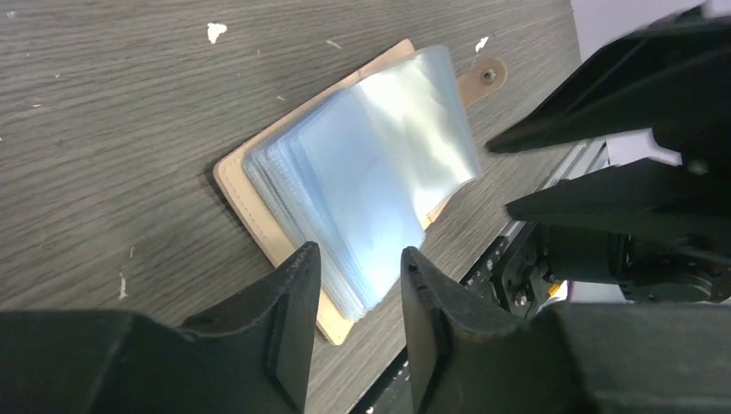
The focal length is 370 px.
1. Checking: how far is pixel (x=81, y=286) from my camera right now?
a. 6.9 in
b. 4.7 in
b. 4.7 in
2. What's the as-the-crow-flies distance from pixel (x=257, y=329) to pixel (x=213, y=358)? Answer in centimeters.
1.9 cm
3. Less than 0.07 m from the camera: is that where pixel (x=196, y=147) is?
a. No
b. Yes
a. No
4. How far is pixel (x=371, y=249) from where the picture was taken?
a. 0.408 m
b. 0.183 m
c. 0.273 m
b. 0.183 m
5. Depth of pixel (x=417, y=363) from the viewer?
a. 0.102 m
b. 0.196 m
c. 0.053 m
a. 0.102 m
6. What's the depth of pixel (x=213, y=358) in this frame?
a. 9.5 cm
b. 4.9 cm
b. 4.9 cm
